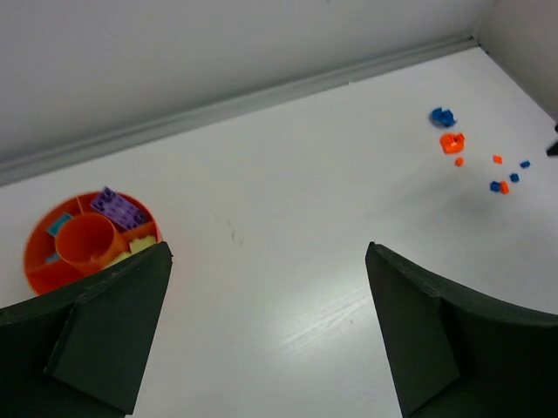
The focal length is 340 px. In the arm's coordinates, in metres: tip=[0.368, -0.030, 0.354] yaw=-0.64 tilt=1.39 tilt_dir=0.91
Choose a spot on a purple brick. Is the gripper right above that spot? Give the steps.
Purple brick: pixel (109, 204)
Spot straight below the gripper: (249, 352)
Offset right in the picture: about -0.179 m
Offset up in the picture: about 0.155 m
Picture right, in the arm's axes = (cos(yaw), sin(yaw)) = (cos(-0.64), sin(-0.64)) = (0.802, -0.597)
Picture up, in the arm's axes = (-sin(yaw), cos(yaw)) = (0.597, 0.802)
Move = offset right * picture right + offset up * picture up = -0.179 * (0.802, -0.597) + 0.155 * (0.597, 0.802) = (-0.051, 0.231) m
Goal = tip + move = (0.368, -0.030) + (-0.051, 0.231) = (0.317, 0.201) m
Distance to move = sqrt((-0.051)^2 + 0.231^2) = 0.237 m
Lined up (within 0.02 m)? 0.237 >= 0.02, so no
